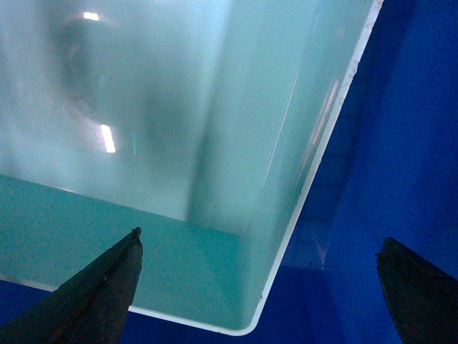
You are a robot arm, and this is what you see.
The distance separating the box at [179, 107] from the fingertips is 154 millimeters.
